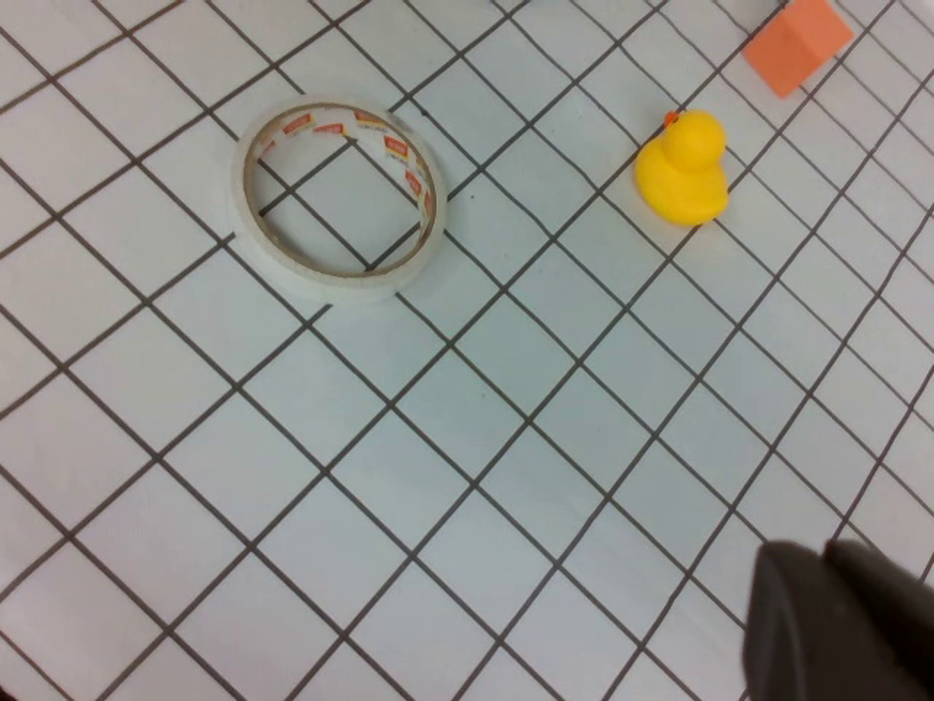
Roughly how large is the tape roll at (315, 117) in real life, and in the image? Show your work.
Physical size: about 9.1 cm
Opposite edges: (232, 200), (445, 200)
Apparent size = 445 - 232 = 213 px
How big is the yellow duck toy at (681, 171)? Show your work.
Physical size: about 5.2 cm
Opposite edges: (681, 114), (681, 224)
Apparent size = 224 - 114 = 110 px
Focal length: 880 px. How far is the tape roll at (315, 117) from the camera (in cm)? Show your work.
Distance from the camera = focal length * physical size / apparent size = 880 * 9.1 / 213 = 37.6 cm
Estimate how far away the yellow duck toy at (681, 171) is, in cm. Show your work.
Distance from the camera = focal length * physical size / apparent size = 880 * 5.2 / 110 = 41.6 cm
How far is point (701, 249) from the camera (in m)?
0.45
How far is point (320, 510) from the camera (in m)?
0.34
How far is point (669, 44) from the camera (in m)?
0.48
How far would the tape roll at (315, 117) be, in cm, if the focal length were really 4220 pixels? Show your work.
Distance from the camera = focal length * physical size / apparent size = 4220 * 9.1 / 213 = 180.3 cm
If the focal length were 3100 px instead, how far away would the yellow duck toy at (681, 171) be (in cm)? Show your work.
Distance from the camera = focal length * physical size / apparent size = 3100 * 5.2 / 110 = 146.5 cm
